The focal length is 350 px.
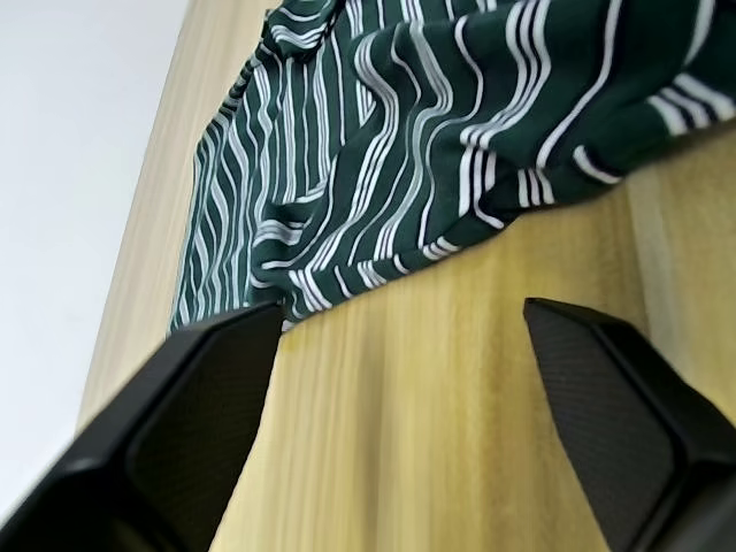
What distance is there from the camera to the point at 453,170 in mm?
119

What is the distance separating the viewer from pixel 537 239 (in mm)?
105

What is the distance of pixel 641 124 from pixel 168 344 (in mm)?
115

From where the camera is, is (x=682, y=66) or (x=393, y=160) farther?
(x=393, y=160)

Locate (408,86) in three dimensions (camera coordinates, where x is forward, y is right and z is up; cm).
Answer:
(13.6, 1.3, 8.2)

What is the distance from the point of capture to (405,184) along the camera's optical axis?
13.9 cm

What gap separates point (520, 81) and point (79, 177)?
0.765m

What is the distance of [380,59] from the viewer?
139mm

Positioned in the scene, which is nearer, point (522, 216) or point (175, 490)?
point (175, 490)

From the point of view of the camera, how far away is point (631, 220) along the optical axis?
0.088 metres

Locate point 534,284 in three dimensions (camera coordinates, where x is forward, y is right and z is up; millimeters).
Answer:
(104, 47, 3)

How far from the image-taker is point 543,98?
0.327 ft

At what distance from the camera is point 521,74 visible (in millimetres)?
103

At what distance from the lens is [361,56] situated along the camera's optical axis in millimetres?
150

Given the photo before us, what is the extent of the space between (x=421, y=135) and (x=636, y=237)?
0.079m

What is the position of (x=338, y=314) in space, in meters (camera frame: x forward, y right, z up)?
(0.166, -0.018, -0.009)

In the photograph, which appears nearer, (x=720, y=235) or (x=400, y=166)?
(x=720, y=235)

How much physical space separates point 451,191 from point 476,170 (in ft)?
0.034

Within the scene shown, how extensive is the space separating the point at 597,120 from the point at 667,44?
20 mm

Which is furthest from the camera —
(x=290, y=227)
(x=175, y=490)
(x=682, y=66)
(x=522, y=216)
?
(x=290, y=227)

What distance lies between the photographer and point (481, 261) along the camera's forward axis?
0.384 ft

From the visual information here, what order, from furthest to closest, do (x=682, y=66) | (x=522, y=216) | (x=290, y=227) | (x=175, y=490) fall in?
(x=290, y=227) > (x=522, y=216) > (x=682, y=66) > (x=175, y=490)

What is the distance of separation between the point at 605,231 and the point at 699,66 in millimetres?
40
